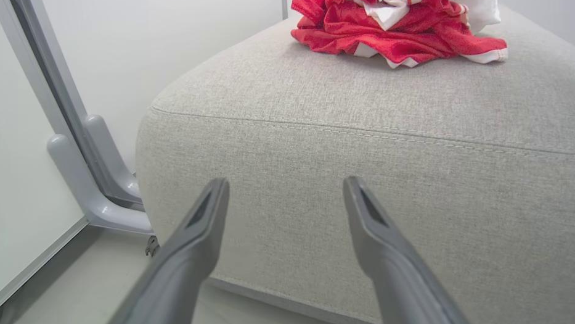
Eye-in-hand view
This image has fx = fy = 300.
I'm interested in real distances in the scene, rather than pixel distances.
Distance, the spot at pixel 457,34 to the spot at pixel 383,186?
Approx. 164 mm.
What's the distance from my viewpoint to the spot at pixel 383,186?
Approx. 242 mm.
How far away does the spot at pixel 516,293 sit from the point where this was shot?
Approx. 235 mm.
390 mm — is the spot at pixel 457,34 closer than that to the camera?
Yes.
Depth difference? the spot at pixel 571,16 vs. the spot at pixel 420,211.
Approx. 803 mm.
